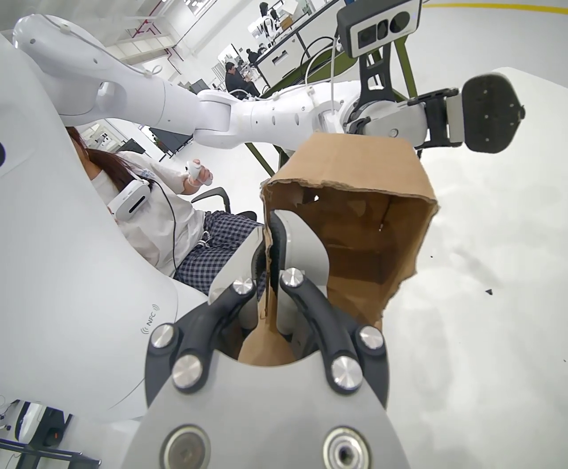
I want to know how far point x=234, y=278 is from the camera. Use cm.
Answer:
9.1
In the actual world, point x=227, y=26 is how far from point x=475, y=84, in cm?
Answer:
657.7
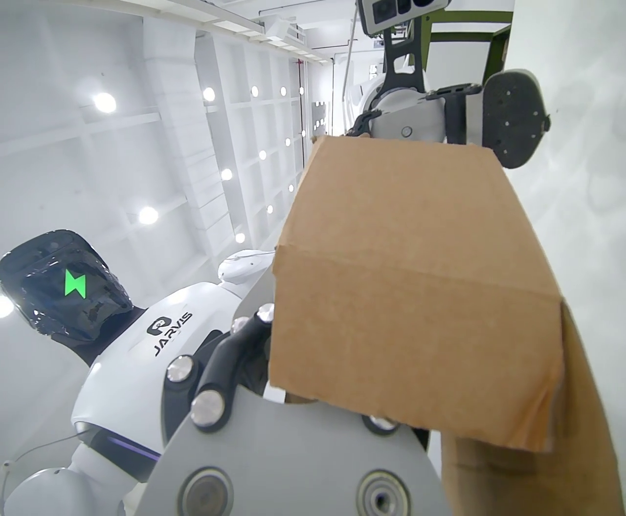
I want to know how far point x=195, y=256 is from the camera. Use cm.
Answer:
489.0
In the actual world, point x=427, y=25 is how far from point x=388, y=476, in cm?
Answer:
94.9
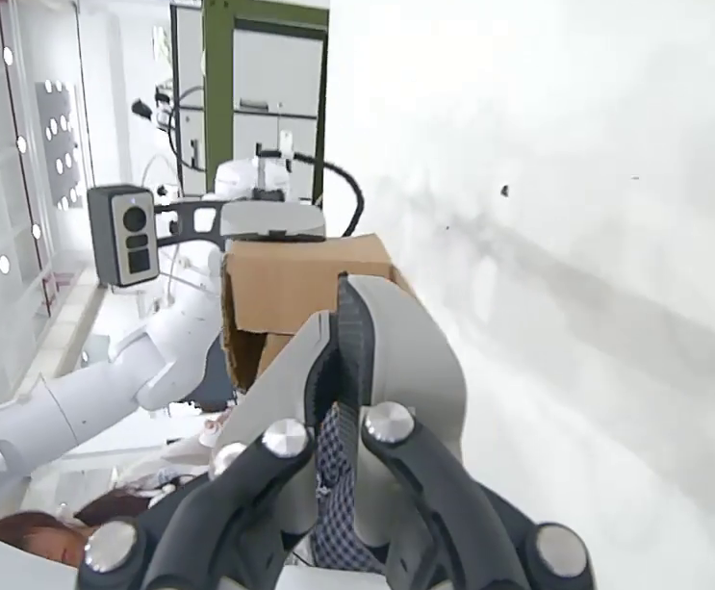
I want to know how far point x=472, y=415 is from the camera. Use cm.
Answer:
38.6
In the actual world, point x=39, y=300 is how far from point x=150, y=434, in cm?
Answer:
295.1
